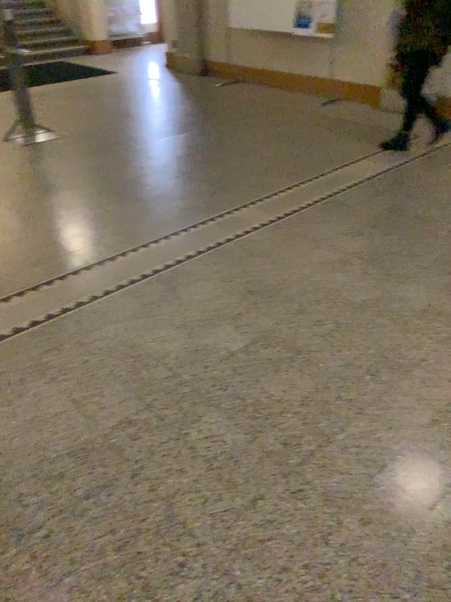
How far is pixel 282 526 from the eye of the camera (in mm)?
1542

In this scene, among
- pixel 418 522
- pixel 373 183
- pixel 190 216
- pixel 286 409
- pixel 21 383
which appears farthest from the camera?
pixel 373 183

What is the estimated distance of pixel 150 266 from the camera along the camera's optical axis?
9.70 ft

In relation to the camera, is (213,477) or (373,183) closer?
(213,477)

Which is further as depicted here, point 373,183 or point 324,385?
point 373,183

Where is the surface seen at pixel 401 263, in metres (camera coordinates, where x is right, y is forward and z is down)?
(1.04, 2.91, -0.18)

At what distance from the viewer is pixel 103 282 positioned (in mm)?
2809

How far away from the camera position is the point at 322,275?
282 cm

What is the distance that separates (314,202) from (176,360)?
1983mm

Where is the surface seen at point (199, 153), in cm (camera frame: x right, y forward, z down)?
(-24, 472, -134)

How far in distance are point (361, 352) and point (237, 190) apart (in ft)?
6.81

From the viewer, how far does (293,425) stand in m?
1.89

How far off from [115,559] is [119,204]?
2726mm

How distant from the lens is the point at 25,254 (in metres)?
3.12

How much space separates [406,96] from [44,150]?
338 cm

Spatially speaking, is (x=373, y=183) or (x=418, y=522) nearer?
(x=418, y=522)

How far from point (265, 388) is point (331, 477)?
482 millimetres

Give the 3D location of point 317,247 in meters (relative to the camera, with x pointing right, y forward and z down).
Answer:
(0.58, 3.11, -0.30)

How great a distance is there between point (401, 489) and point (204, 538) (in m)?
0.67

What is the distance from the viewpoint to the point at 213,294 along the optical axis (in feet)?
8.79

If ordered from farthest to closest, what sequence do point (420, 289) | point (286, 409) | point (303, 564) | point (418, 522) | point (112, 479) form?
1. point (420, 289)
2. point (286, 409)
3. point (112, 479)
4. point (418, 522)
5. point (303, 564)

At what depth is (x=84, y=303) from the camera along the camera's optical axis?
2631 millimetres

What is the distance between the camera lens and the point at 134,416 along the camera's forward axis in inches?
76.3
